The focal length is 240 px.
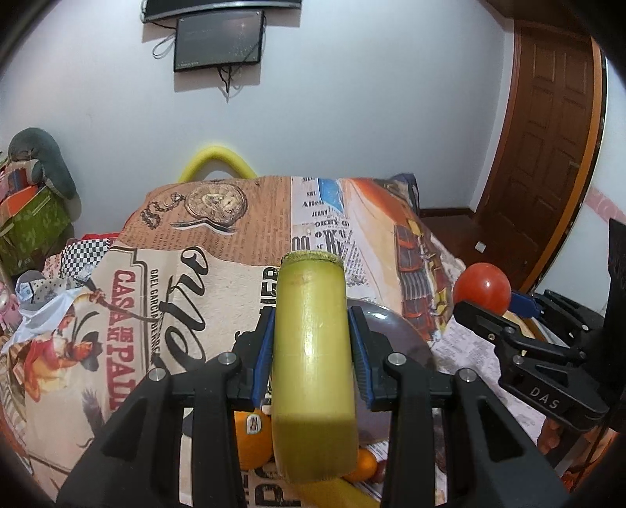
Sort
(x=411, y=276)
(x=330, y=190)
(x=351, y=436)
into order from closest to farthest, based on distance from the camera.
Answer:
1. (x=351, y=436)
2. (x=411, y=276)
3. (x=330, y=190)

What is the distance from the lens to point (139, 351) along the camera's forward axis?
0.216 meters

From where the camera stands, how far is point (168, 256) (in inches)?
12.93

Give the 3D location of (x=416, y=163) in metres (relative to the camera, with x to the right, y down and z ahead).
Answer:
(0.701, -0.600, 1.451)

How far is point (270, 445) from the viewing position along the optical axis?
149 millimetres

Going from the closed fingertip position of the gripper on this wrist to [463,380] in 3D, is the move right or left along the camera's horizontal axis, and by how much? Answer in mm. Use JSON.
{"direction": "right", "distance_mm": 51}

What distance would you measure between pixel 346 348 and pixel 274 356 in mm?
31

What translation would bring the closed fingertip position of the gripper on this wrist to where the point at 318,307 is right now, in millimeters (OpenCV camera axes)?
(2, -11, -28)

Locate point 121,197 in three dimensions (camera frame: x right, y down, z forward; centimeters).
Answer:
(-104.8, -30.0, 97.8)

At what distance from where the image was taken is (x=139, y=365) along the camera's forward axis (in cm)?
20.4

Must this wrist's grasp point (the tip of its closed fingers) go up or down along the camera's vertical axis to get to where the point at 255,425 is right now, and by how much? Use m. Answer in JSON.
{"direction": "down", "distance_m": 0.106}

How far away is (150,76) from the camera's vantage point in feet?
2.249

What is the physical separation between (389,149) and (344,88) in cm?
48.1

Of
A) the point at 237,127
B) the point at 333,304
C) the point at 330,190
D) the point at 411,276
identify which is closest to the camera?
the point at 333,304

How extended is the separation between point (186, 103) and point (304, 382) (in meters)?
1.220

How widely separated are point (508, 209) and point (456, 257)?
755 millimetres

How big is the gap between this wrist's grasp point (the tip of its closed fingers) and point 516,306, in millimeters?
165

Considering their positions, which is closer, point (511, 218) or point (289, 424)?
point (289, 424)

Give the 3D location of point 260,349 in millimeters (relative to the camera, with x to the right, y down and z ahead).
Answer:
(-20, 37, 85)

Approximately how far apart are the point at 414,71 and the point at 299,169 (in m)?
0.938

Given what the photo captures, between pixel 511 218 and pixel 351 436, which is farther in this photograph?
pixel 511 218

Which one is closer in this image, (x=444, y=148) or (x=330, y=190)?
(x=330, y=190)

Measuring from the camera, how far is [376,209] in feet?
1.560

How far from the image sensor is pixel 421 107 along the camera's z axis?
3.891ft

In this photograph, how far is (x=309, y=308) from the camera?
3.99 inches

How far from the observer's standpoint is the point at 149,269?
308 mm

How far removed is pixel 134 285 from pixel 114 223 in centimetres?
119.5
